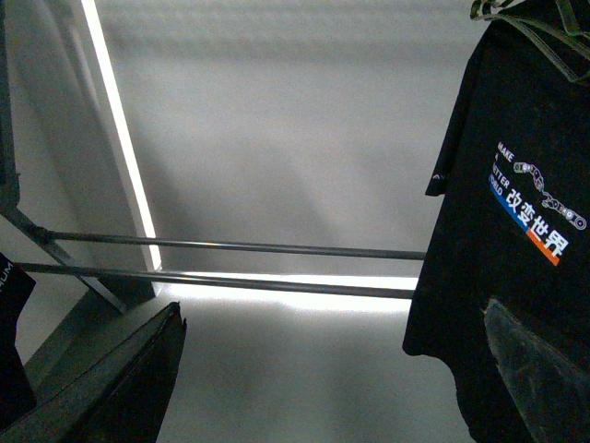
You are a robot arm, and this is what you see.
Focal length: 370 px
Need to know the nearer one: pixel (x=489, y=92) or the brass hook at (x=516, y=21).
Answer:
The brass hook at (x=516, y=21)
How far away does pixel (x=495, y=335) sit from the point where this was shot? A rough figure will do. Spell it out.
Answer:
Nine centimetres
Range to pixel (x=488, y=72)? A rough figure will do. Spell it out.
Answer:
Sixty-one centimetres
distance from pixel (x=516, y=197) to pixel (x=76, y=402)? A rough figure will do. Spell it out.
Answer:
Sixty-four centimetres
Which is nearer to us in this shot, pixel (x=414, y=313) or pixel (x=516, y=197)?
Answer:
Pixel (x=516, y=197)
